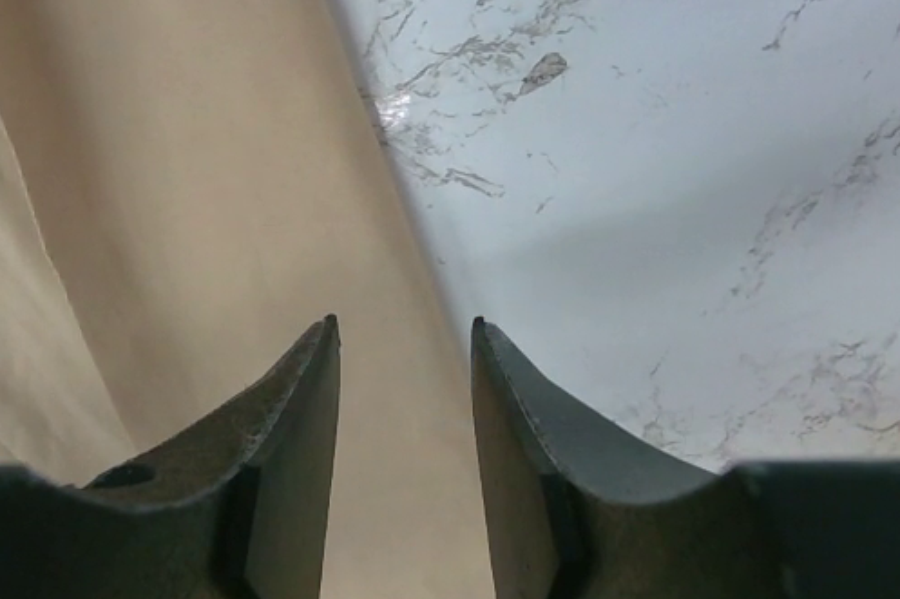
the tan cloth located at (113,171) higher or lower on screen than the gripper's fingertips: Higher.
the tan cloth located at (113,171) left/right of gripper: Left.
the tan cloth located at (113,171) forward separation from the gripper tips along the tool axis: 0.089 m.
